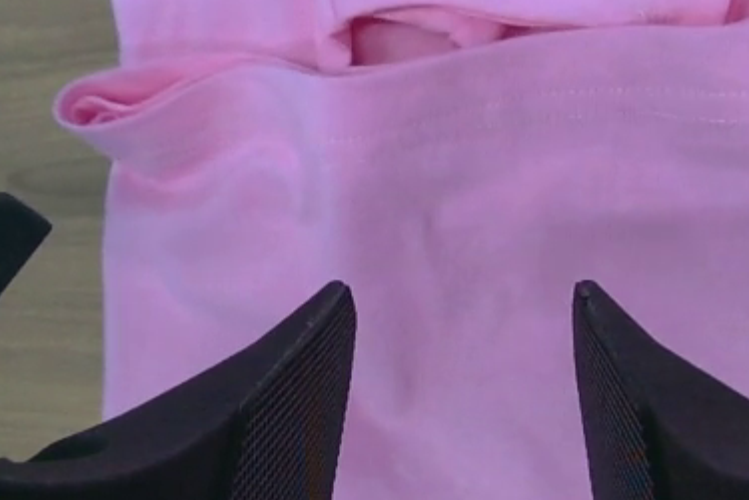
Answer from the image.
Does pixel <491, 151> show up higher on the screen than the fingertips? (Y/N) Y.
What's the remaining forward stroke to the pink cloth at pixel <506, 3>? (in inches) About 3 inches.
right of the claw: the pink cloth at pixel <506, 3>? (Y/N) Y.
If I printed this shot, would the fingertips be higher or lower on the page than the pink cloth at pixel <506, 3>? Lower.
